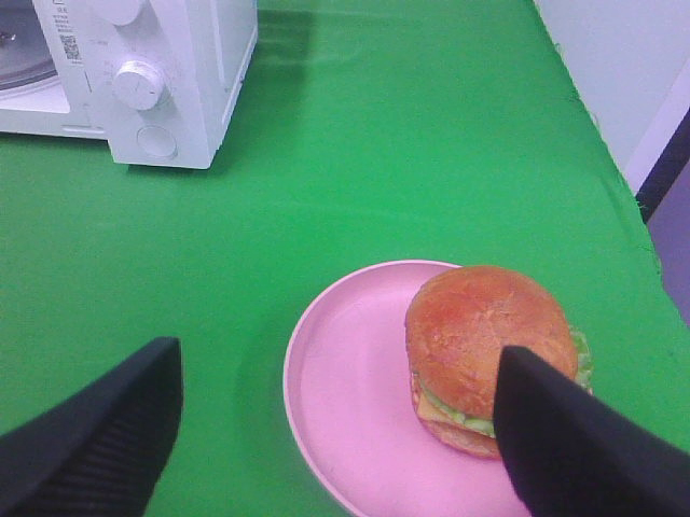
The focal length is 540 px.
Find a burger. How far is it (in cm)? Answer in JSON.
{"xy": [487, 361], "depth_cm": 30.4}
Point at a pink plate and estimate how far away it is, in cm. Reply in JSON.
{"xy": [345, 403], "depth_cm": 37.1}
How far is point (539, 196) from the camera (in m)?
0.552
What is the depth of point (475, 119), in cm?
64.5
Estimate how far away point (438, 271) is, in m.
0.442
